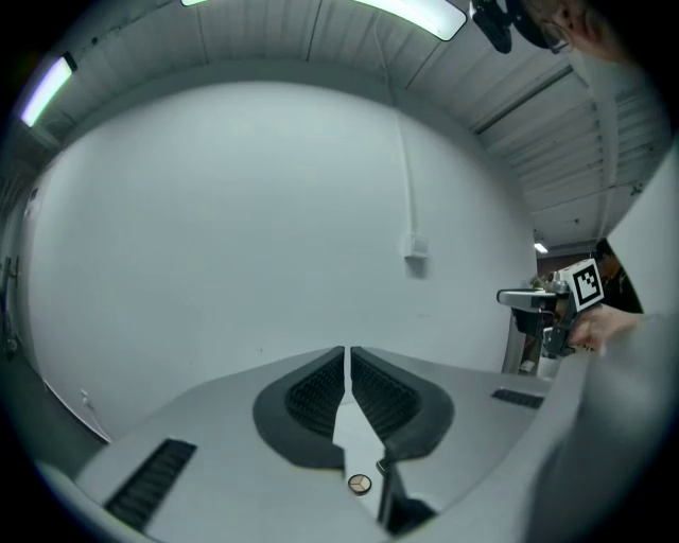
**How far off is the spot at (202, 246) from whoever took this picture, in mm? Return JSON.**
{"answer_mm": 406}

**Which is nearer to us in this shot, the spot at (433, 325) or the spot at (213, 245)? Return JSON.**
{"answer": "spot at (213, 245)"}

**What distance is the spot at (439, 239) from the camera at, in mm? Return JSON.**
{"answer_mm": 640}

